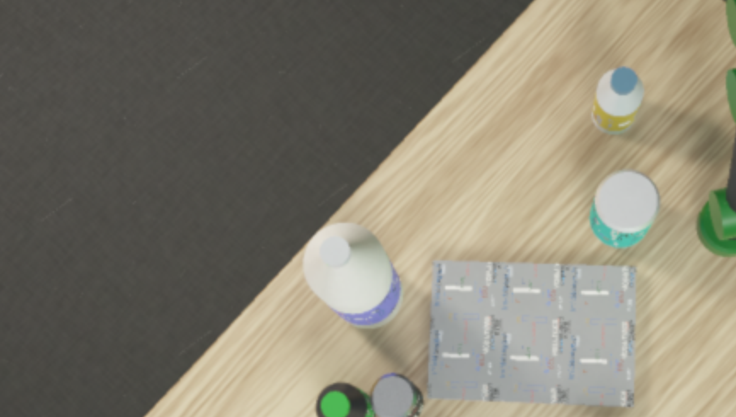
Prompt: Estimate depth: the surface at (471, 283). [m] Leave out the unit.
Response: 1.52

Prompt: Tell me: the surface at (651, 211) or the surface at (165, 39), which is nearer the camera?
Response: surface at (651, 211)

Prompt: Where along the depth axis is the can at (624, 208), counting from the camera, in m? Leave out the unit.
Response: 1.43

